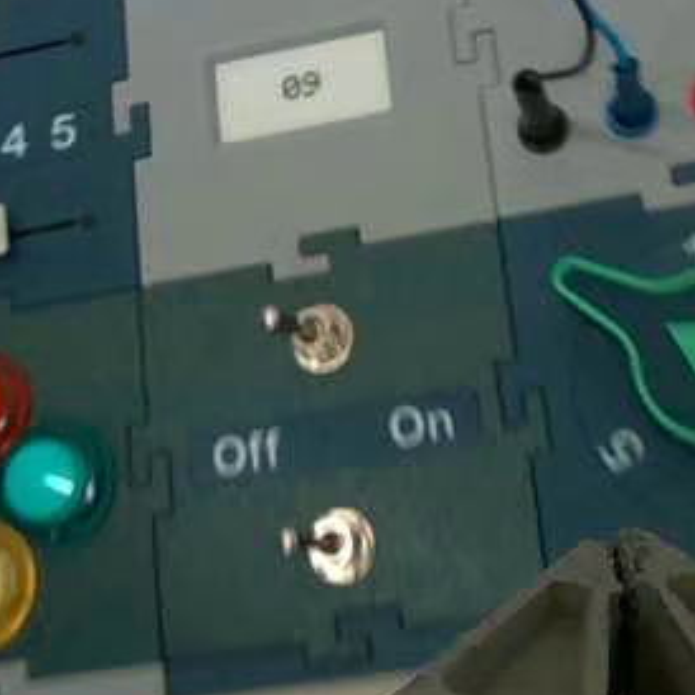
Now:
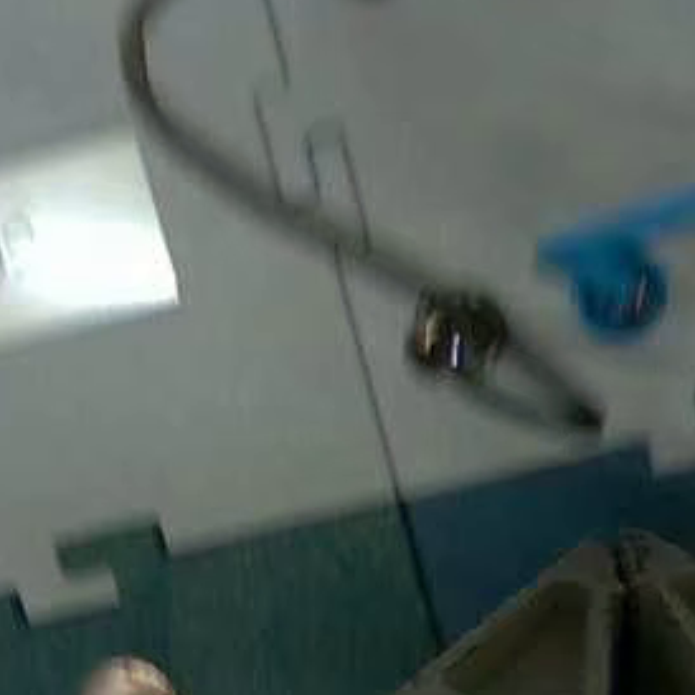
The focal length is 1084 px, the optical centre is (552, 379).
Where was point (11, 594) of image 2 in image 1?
[267, 266]
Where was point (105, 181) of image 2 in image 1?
[363, 50]
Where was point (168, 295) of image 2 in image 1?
[385, 106]
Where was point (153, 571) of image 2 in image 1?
[351, 256]
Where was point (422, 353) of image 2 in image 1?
[519, 139]
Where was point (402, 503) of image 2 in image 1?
[498, 222]
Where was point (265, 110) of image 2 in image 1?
[452, 18]
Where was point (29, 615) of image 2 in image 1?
[275, 277]
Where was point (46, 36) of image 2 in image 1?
out of view
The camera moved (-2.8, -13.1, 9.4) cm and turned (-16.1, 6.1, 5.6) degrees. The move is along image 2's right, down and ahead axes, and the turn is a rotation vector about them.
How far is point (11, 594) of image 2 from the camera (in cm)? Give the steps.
Match in image 1: (267, 266)
Lens distortion: small
Corrected for the turn = (267, 266) rotated by (16.1, -6.1, -5.6) degrees = (87, -32)
Parallax in y = -32 - 594 = -626 px
Pixels from centre = -32 - 379 = -411 px
Depth = (focal length * move down - pixels from centre * move ahead) / parallax = (1084 * (-13.1) - (-411) * 9.4) / (-626) = (-14200.4 - (-3863.4)) / (-626) = -10337 / (-626) = 16.5 cm
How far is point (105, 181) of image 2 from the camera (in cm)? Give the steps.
Match in image 1: (363, 50)
Lens distortion: small
Corrected for the turn = (363, 50) rotated by (16.1, -6.1, -5.6) degrees = (151, -309)
Parallax in y = -309 - 181 = -490 px
Pixels from centre = -309 - 379 = -688 px
Depth = (focal length * move down - pixels from centre * move ahead) / parallax = (1084 * (-13.1) - (-688) * 9.4) / (-490) = (-14200.4 - (-6467.2)) / (-490) = -7733.2 / (-490) = 15.8 cm
